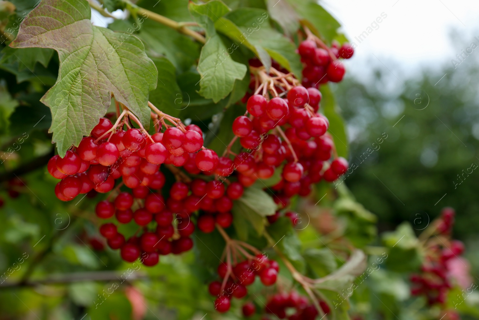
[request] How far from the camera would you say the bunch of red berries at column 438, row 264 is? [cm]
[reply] Approx. 40.2 cm.
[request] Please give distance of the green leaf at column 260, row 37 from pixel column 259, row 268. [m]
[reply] Approx. 0.108 m.
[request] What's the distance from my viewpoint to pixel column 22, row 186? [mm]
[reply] Approx. 302 mm.
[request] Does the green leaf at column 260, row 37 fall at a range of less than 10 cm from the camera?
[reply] No.
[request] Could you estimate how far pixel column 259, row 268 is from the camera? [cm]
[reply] Approx. 23.3 cm.
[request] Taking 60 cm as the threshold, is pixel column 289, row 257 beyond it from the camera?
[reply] No.
